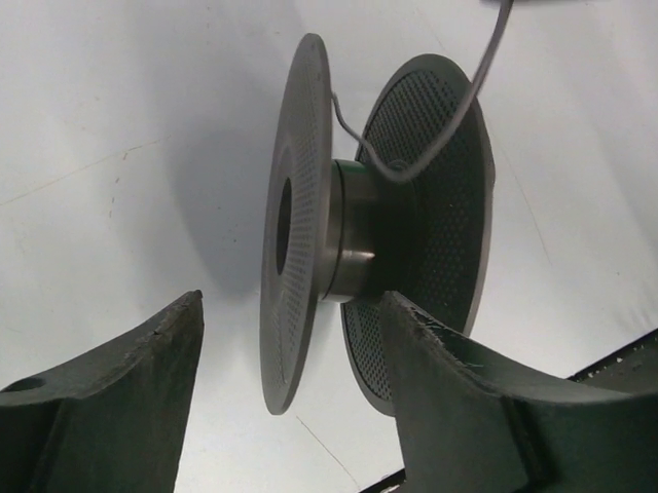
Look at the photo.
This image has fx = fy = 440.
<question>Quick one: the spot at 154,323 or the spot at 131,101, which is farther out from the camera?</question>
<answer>Between the spot at 131,101 and the spot at 154,323, the more distant from the lens is the spot at 131,101.</answer>
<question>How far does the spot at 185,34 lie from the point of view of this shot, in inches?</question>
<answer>From where the picture was taken, the spot at 185,34 is about 13.9 in away.</answer>
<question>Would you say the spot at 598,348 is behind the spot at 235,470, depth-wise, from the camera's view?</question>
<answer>yes</answer>
